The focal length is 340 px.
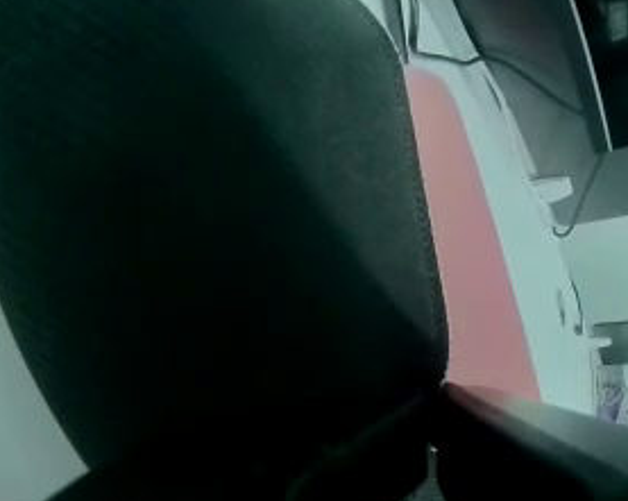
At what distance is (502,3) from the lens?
25.2cm

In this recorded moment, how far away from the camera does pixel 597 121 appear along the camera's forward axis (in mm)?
202

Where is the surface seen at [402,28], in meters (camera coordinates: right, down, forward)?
(0.051, -0.149, 0.198)

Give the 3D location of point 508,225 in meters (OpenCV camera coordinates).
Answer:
(0.208, -0.025, 0.331)

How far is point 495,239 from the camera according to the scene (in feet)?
0.923

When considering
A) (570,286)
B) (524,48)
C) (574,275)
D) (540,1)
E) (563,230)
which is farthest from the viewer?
(574,275)

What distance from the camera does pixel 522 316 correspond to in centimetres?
32.6

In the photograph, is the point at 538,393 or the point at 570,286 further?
the point at 570,286

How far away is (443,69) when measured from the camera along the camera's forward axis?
26.9 centimetres

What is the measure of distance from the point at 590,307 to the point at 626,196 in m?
0.930

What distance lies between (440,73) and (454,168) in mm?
95

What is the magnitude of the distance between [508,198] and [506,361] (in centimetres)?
18.8

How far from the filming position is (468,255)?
241 mm

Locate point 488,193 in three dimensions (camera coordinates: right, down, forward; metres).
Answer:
(0.166, -0.055, 0.300)

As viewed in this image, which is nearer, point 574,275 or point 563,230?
point 563,230

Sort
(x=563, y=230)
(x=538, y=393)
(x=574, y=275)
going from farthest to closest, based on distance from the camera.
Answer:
1. (x=574, y=275)
2. (x=563, y=230)
3. (x=538, y=393)

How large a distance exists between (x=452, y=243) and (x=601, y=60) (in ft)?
0.589

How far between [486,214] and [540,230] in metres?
0.243

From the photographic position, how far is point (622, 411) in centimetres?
79.2

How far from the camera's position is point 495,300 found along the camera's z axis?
266 millimetres

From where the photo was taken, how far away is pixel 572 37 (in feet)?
0.545

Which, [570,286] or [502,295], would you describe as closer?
[502,295]

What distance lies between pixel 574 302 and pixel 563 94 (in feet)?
1.736
